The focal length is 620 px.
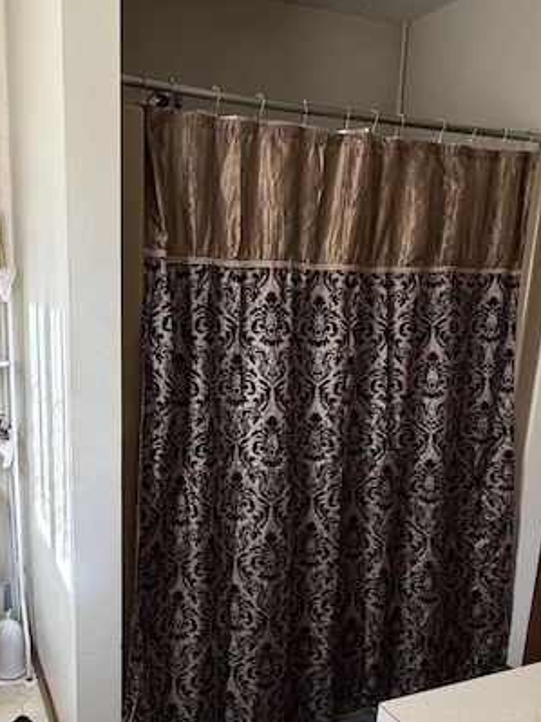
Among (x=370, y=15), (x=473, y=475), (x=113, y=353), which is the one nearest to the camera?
(x=113, y=353)

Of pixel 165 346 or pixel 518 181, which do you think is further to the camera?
pixel 518 181

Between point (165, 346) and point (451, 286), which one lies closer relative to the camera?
point (165, 346)

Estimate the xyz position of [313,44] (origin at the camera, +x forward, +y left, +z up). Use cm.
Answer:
(265, -13, 120)

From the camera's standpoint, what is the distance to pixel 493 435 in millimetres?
2210

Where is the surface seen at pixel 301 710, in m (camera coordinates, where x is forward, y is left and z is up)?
(1.95, -0.10, -1.14)

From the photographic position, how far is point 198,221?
1640 millimetres

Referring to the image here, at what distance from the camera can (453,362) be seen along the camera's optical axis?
2.08 metres

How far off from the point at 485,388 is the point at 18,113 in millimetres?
1723

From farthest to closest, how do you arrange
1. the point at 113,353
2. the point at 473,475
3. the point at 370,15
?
the point at 370,15
the point at 473,475
the point at 113,353

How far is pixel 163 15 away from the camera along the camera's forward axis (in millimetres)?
2333

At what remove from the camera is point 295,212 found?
5.85 ft

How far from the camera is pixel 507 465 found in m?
2.22

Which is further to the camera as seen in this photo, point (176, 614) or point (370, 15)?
point (370, 15)

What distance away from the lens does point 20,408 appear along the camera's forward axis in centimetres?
211

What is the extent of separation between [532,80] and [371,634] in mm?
1876

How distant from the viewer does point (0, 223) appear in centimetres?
210

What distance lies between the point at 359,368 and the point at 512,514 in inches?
32.4

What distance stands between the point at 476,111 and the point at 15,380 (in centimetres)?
191

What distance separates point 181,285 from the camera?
164 centimetres

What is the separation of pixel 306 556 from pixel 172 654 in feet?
1.63

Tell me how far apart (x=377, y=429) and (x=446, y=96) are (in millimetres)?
1407

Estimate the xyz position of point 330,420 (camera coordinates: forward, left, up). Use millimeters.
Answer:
(1851, -157, -185)
